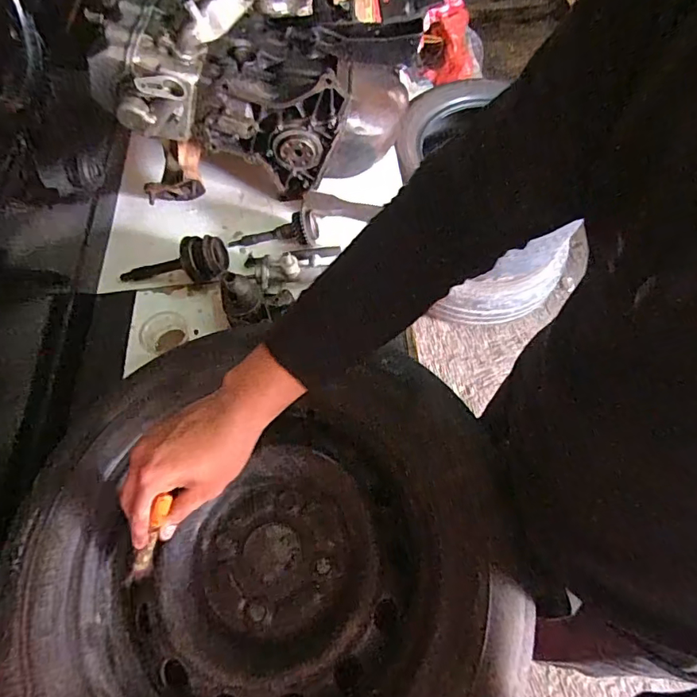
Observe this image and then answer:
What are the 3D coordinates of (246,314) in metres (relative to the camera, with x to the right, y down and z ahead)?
(-0.156, -0.055, 0.760)

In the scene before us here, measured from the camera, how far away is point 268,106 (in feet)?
2.502

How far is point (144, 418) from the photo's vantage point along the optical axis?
0.567 m

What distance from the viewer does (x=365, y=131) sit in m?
0.813

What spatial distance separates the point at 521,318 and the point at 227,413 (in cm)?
127.6

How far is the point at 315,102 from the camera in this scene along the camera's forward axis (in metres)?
0.745

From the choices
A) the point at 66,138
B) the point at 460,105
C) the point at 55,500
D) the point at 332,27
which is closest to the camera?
the point at 55,500

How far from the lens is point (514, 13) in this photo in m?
2.045

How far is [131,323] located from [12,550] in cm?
40.5

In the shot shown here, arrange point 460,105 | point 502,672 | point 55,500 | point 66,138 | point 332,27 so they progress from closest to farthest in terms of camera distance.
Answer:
point 502,672 → point 55,500 → point 332,27 → point 66,138 → point 460,105

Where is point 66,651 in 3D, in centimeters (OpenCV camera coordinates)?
(-26.1, 27.9, 48.8)

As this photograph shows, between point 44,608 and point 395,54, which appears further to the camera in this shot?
point 395,54

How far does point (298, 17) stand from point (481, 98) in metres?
0.639

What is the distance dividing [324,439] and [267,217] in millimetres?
500

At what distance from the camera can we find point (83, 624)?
0.504 m

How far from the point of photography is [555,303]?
1504 mm

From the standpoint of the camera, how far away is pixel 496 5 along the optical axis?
6.834 ft

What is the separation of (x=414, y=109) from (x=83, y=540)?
1.199 m

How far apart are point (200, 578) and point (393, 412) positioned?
0.273m

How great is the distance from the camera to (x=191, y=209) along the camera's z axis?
928mm

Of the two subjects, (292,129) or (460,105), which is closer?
(292,129)

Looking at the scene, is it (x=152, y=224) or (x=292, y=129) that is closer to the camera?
(x=292, y=129)

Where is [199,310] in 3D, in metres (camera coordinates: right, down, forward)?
(-0.254, -0.067, 0.846)
